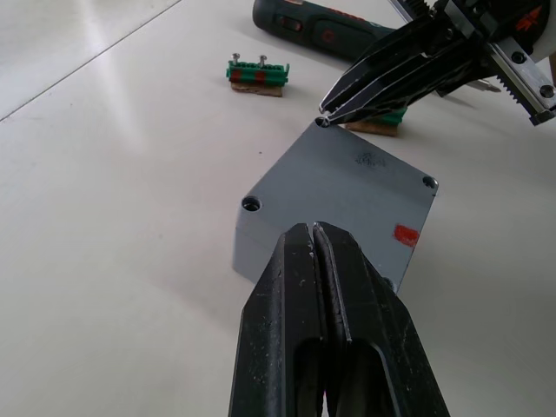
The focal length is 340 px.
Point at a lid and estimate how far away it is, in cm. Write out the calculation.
Position in the image: (344, 195)
Edges: (261, 180), (416, 242)
Size in pixels = sqrt((416 - 261)^2 + (242 - 180)^2) = 167 px
Actual size: about 7.3 cm
Depth = focal length * actual size / size in pixels = 340 * 7.3 / 167 = 14.9 cm
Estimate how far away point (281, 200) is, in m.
0.150
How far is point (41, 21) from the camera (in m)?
0.284
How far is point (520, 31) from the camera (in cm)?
15.5
